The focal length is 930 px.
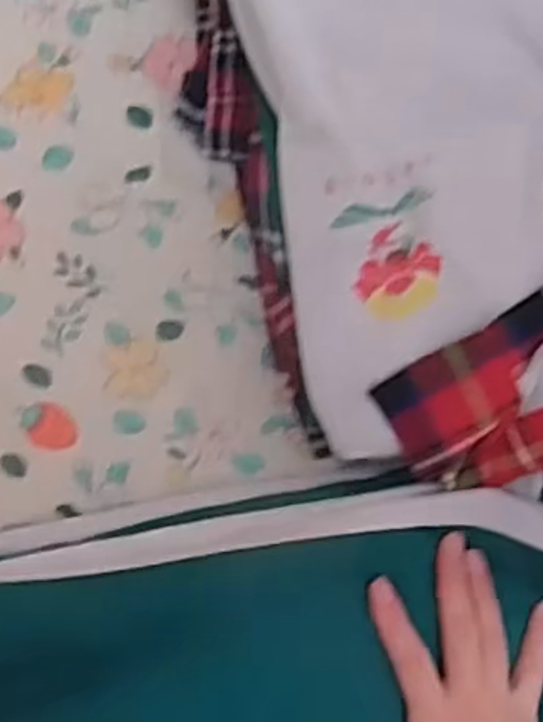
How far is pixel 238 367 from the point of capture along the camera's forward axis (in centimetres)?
55.6

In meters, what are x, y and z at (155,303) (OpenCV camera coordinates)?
(-0.068, -0.033, 0.553)

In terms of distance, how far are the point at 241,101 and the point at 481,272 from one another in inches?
7.07

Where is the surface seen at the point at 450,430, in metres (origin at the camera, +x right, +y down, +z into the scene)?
(0.093, 0.036, 0.474)

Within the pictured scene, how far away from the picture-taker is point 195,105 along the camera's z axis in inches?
21.79

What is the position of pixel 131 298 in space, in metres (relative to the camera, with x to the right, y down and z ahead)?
(-0.081, -0.036, 0.551)

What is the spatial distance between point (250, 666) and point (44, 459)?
16.8 centimetres

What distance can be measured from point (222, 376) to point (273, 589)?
140 millimetres

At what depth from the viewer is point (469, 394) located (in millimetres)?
466

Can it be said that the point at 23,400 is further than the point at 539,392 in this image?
Yes

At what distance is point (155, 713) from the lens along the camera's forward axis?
461 mm

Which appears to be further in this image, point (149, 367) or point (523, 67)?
point (149, 367)

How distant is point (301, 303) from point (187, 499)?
0.138m

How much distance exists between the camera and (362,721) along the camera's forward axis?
0.463 metres

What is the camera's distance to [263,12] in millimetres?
473

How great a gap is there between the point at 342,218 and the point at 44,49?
227 mm

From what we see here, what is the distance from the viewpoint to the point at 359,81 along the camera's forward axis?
1.543 feet

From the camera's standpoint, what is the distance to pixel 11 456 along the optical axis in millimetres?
530

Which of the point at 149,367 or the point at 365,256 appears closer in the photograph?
the point at 365,256

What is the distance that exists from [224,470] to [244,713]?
14.0 centimetres

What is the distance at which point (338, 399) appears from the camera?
1.590 feet
